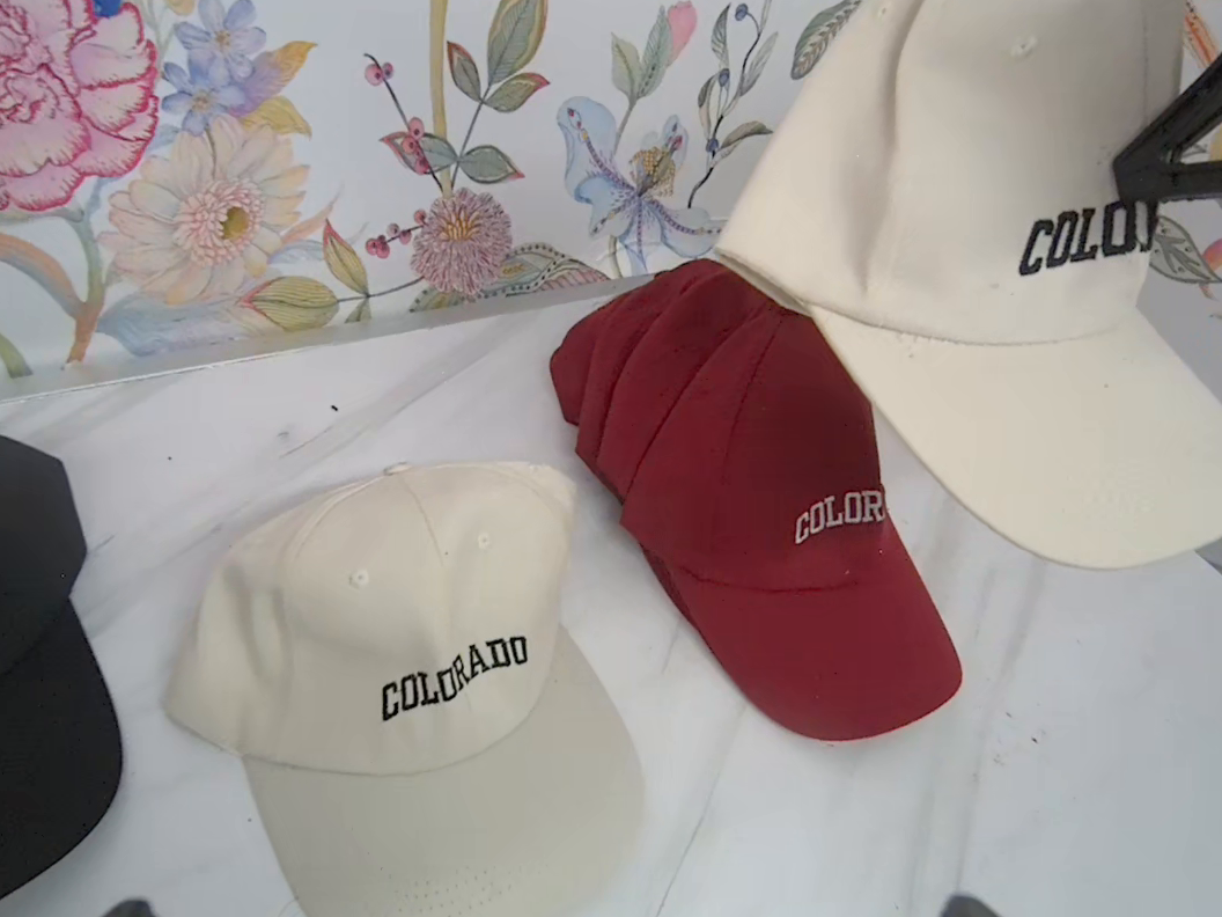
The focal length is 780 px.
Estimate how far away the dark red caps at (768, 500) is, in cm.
45.6
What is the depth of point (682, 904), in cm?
36.2
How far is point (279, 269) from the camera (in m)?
0.570
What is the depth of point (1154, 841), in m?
0.427
